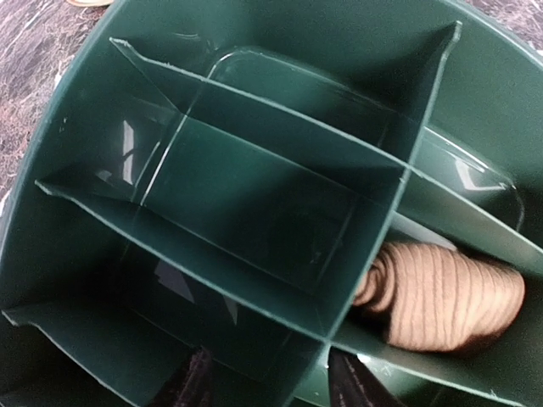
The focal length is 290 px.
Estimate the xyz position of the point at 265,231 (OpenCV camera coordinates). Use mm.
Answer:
(0, 14, 153)

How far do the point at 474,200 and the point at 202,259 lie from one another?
0.154 m

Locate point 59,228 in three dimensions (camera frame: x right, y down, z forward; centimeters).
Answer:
(-8.8, 1.0, 10.5)

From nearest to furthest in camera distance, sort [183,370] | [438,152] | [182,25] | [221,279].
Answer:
[183,370] → [221,279] → [182,25] → [438,152]

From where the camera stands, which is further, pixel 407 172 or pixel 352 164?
pixel 352 164

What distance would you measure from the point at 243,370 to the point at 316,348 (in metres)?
0.085

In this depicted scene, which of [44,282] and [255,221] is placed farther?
[255,221]

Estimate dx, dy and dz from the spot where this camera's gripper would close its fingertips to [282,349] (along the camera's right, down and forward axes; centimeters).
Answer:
(0.8, 2.7, 5.4)

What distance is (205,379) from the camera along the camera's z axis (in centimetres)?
7.8

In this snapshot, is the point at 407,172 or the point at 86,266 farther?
the point at 86,266

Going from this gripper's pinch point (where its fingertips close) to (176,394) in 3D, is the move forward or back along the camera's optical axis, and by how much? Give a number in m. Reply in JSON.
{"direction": "back", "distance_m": 0.031}

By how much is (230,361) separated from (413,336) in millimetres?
100

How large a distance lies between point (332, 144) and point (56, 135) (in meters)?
0.099

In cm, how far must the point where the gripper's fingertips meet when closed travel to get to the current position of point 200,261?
4.2

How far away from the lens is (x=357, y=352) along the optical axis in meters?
0.078

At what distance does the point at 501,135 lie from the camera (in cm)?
11.2

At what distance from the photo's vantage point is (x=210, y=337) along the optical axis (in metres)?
0.150

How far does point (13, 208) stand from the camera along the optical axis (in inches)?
3.06

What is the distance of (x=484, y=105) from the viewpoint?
0.336ft

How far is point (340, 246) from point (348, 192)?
0.029 metres

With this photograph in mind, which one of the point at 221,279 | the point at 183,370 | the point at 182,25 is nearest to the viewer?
the point at 183,370

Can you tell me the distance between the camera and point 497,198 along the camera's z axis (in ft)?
0.461

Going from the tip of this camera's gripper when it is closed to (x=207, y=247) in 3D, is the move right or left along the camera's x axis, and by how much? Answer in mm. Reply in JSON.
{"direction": "left", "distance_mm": 31}

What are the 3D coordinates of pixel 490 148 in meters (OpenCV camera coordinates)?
(0.128, -0.032, 0.128)

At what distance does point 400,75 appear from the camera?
11.9 cm

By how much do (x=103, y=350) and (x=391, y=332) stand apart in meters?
0.120

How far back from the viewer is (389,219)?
0.081m
